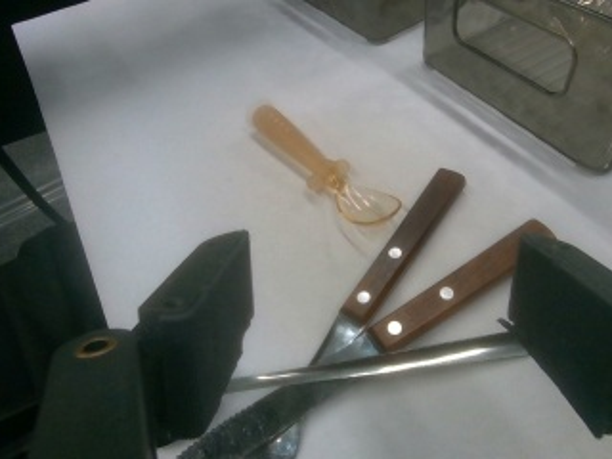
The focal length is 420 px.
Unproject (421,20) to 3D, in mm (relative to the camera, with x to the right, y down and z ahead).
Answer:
(92, -168, 324)

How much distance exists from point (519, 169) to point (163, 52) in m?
0.300

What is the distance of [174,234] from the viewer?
0.772 feet

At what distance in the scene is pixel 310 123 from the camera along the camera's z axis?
0.901ft

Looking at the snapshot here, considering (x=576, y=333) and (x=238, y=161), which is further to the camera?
(x=238, y=161)

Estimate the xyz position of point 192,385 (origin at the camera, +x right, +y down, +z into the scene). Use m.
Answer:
(-0.019, 0.026, 0.071)

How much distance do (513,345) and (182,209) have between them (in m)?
0.186

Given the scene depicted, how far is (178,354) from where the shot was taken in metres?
0.070

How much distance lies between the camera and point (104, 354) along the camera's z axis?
0.217 ft

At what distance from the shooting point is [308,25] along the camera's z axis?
1.156ft

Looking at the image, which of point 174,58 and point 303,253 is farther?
point 174,58

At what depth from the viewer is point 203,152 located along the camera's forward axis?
27.4 cm

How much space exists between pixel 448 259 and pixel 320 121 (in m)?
0.130

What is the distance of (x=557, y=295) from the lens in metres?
0.079

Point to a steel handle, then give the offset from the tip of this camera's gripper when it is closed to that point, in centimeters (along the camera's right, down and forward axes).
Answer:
[389,364], offset (1.4, 4.7, 5.1)

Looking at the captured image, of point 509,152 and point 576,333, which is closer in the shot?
point 576,333

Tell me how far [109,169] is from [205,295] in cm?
23.6

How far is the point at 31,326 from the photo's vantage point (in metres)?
0.282
